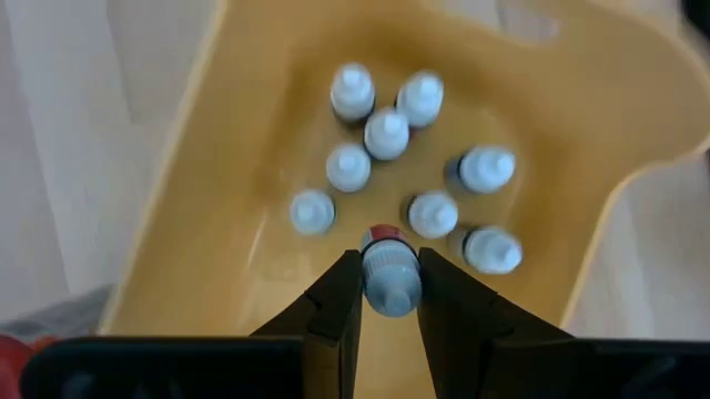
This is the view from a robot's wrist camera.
Where is the white-capped bottle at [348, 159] located with respect to the camera? Answer as x, y, z in inches, with axes x right, y down, z forward.
-0.1, -0.7, 5.4
